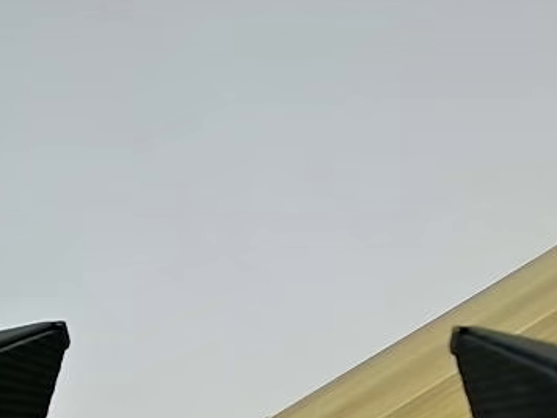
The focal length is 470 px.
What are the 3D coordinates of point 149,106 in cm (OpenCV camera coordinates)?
(-19.7, -15.4, 74.4)

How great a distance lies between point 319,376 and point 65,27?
26.12 inches

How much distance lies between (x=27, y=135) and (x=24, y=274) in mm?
204

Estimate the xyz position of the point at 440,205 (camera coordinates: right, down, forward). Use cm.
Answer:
(26.8, -0.3, 82.7)

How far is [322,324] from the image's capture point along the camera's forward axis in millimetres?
771

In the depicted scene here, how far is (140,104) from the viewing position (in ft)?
2.432

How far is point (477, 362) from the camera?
8.7cm

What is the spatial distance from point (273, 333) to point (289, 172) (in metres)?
0.262

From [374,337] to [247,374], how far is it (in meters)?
0.224

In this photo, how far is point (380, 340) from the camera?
79.1 centimetres

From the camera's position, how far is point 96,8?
743 millimetres

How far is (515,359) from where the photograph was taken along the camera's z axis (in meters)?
0.074

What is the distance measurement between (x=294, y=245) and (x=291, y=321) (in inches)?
4.85

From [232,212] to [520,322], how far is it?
0.436 metres

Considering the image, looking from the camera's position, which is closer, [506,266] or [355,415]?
[355,415]

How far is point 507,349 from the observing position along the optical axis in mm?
77

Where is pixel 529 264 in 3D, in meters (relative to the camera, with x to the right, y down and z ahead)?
(0.435, 0.101, 0.860)

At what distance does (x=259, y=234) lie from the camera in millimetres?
761

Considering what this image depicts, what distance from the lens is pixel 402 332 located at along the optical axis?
801 mm
